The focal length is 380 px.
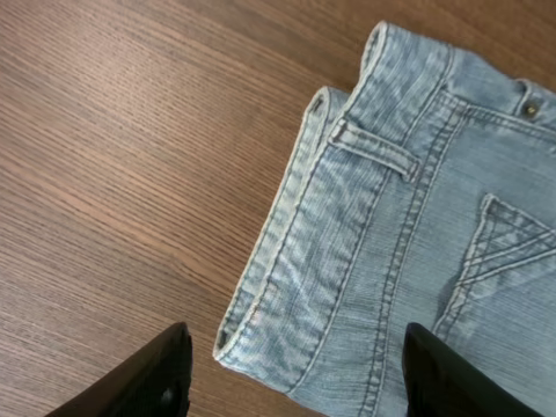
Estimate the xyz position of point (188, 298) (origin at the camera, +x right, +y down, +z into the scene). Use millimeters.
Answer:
(-49, 50, 211)

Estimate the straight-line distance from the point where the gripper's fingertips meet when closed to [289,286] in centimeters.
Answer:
7.8

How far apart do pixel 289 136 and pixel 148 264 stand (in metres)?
0.104

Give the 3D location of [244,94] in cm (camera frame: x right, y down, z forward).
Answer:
(-1.8, -6.2, 20.7)

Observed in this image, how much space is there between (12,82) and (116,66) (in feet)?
0.172

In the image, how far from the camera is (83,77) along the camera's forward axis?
0.202 m

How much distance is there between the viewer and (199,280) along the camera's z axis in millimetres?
211

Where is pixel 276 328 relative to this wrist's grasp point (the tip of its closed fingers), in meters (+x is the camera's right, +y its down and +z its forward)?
(-0.005, 0.020, 0.074)

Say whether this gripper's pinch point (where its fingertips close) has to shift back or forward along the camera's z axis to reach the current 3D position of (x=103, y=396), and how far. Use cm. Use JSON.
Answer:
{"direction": "back", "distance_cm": 3.3}

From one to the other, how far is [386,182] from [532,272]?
0.103 meters

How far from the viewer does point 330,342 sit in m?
0.175

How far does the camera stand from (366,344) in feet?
0.595

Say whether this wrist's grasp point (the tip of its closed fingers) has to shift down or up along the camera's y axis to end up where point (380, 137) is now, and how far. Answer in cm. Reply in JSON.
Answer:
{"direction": "up", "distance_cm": 6.9}

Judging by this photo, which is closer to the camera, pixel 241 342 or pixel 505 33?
pixel 241 342

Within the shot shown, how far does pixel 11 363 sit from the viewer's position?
207 mm

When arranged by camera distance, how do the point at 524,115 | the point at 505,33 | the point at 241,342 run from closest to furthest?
the point at 241,342 < the point at 524,115 < the point at 505,33

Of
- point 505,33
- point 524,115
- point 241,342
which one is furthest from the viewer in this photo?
point 505,33

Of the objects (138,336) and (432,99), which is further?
(138,336)

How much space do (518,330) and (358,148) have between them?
5.44 inches

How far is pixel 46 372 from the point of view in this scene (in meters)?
0.209

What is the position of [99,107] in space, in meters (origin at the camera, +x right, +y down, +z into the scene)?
(-0.094, -0.053, 0.203)

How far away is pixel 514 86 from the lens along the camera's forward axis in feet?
0.619

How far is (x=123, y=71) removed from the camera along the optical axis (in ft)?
0.666

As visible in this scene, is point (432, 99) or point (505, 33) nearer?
point (432, 99)

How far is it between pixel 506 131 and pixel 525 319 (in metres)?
0.106

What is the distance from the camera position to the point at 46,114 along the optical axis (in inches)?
7.95
